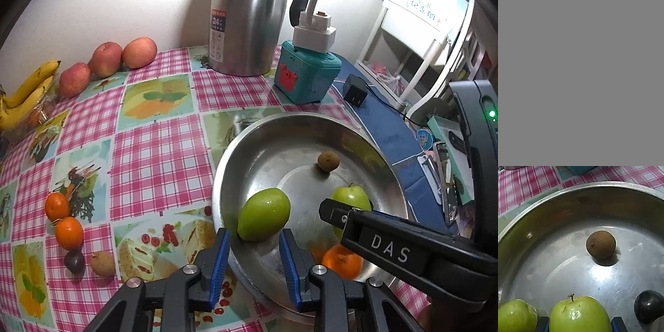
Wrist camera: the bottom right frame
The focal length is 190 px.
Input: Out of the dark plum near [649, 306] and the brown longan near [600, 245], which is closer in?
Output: the dark plum
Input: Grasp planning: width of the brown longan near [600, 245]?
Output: roughly 2.6 cm
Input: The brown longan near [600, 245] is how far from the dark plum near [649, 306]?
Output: roughly 6.3 cm
